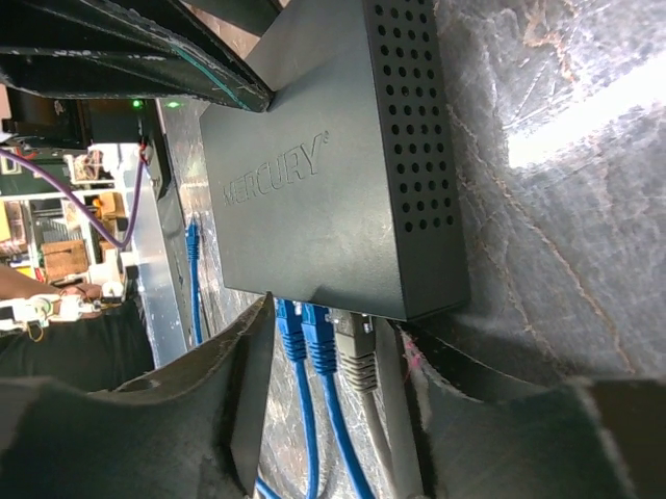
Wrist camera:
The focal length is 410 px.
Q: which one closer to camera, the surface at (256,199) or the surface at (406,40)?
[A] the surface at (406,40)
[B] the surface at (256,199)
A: A
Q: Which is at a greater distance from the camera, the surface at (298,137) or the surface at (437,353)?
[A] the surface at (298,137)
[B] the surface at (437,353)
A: A
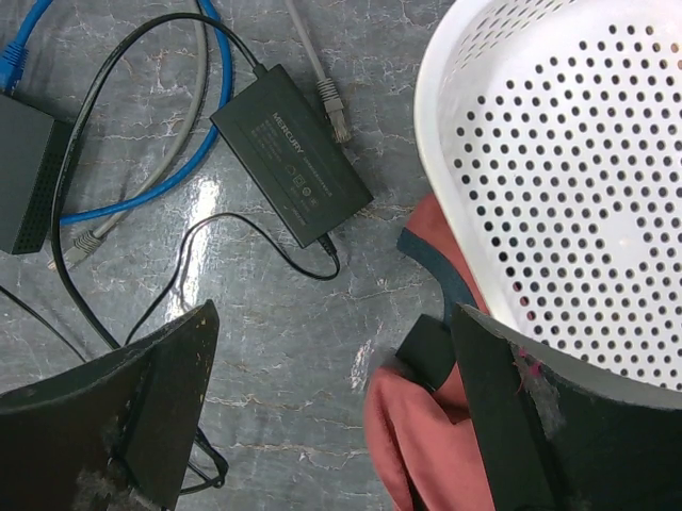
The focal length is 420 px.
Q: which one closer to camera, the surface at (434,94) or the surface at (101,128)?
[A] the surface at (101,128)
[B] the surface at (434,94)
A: B
